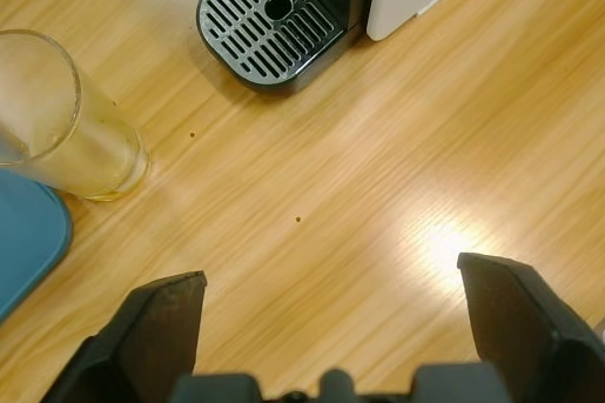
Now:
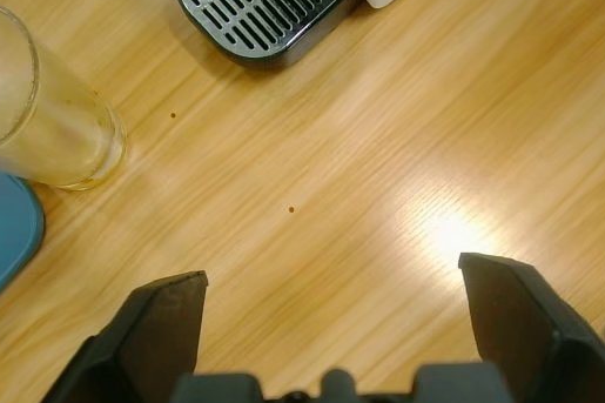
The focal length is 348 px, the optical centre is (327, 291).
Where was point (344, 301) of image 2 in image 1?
[347, 304]
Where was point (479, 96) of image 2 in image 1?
[470, 118]
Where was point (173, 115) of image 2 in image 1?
[192, 135]
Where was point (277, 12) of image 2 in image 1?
[288, 44]
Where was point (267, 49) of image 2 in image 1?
[278, 77]
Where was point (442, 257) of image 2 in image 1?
[438, 263]
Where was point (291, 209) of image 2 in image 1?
[298, 219]
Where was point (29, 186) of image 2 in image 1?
[60, 196]
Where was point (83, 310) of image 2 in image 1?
[105, 311]
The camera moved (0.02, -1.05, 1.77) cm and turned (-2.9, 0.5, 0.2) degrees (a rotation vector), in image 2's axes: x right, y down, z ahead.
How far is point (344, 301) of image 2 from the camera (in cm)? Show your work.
In image 1: (347, 304)
Lens distortion: small
With the camera's turn undone = (347, 304) rotated by (2.9, -0.5, -0.2) degrees = (344, 286)
Disparity in y = 286 − 301 = -15 px
Pixels from centre = 286 − 291 = -5 px
Depth = (focal length × move down − pixels from centre × move ahead) / disparity = (348 × (-1.05) − (-5) × 1.77) / (-15) = (-365.4 − (-8.85)) / (-15) = -356.55 / (-15) = 23.8 cm
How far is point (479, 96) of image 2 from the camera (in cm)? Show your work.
In image 1: (470, 118)
Lens distortion: small
With the camera's turn undone = (470, 118) rotated by (2.9, -0.5, -0.2) degrees = (470, 96)
Disparity in x = 470 − 479 = -9 px, too small to triangulate
Depth by eye ≈ 23.9 cm
